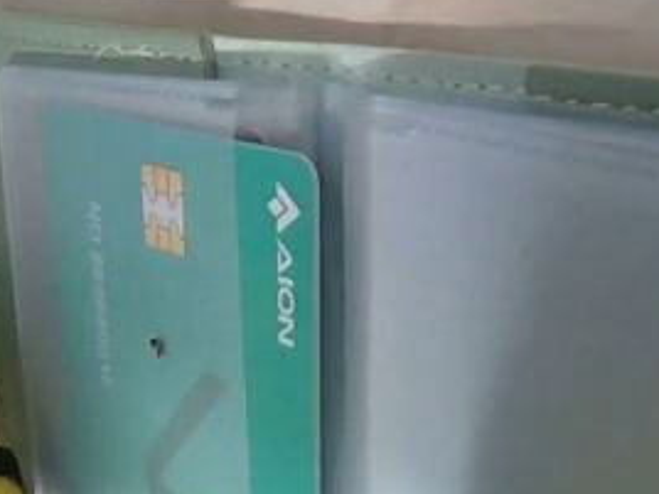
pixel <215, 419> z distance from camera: 12.8 cm
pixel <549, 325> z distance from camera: 9.6 cm
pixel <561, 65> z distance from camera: 9.2 cm
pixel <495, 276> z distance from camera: 9.9 cm
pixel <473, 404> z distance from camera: 10.3 cm
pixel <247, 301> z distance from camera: 12.0 cm
